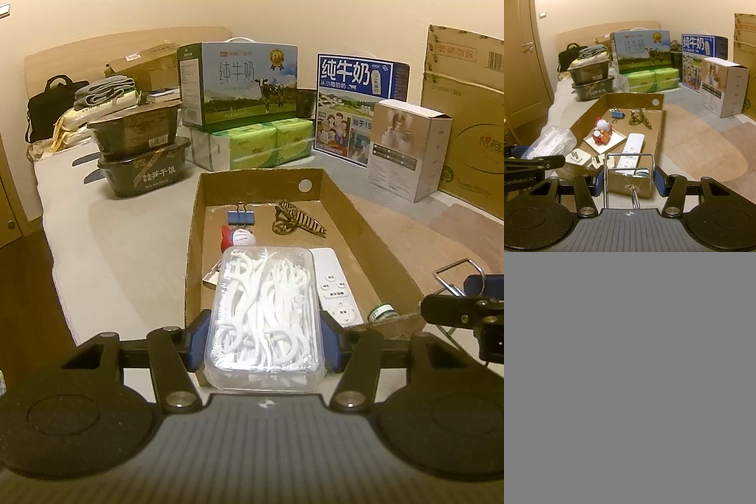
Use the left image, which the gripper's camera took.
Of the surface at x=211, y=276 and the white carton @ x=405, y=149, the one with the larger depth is the white carton @ x=405, y=149.
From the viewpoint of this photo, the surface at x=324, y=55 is 59.4 cm away.
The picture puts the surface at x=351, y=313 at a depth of 28.3 cm.
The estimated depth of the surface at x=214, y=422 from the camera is 5.4 cm.
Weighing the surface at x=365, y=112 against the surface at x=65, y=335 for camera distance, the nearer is the surface at x=365, y=112.
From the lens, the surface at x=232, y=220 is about 44.2 cm away.
